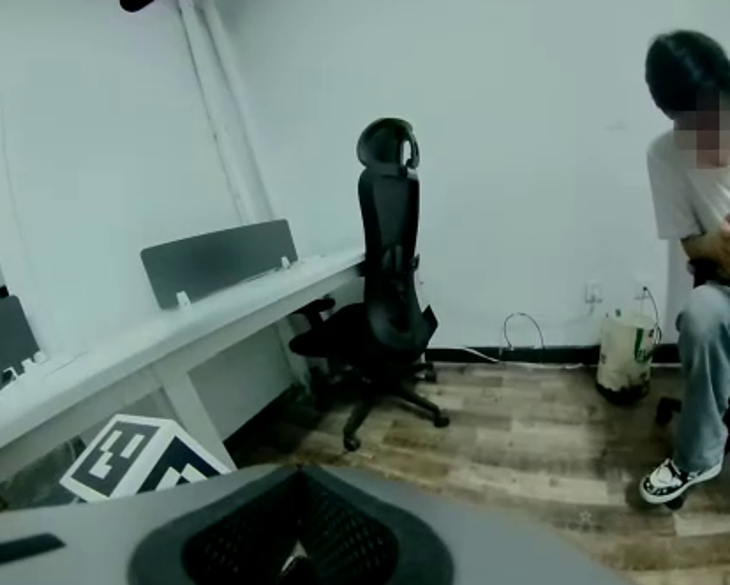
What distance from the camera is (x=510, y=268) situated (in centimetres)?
128.2

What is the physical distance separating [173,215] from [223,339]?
87.5 cm

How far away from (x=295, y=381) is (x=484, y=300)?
3.696ft

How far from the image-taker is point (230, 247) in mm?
1077

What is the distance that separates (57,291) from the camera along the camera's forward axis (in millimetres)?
528

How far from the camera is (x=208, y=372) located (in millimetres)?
1018

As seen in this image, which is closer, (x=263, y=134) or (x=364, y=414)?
(x=364, y=414)

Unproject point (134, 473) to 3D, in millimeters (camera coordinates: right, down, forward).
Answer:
(-114, 91, 84)

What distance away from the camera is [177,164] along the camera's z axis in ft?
3.31

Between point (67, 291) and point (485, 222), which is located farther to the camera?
point (485, 222)

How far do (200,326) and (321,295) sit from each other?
379 mm

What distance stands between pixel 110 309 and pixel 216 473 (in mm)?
983

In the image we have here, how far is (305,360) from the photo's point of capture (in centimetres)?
145.5

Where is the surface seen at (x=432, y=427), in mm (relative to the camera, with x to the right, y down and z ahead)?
(308, 560, 1062)

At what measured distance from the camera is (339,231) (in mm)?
1495

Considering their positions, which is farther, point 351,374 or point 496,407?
point 351,374

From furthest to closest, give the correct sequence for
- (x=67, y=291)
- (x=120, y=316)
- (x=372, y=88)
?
1. (x=372, y=88)
2. (x=120, y=316)
3. (x=67, y=291)

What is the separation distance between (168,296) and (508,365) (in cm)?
165.7

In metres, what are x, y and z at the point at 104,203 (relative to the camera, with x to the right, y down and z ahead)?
(-0.948, -0.388, 0.711)

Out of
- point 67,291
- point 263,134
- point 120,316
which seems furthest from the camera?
point 263,134

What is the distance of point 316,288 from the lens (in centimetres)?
69.7

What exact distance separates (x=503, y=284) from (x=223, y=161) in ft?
5.07

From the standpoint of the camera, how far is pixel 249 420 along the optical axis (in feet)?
3.85
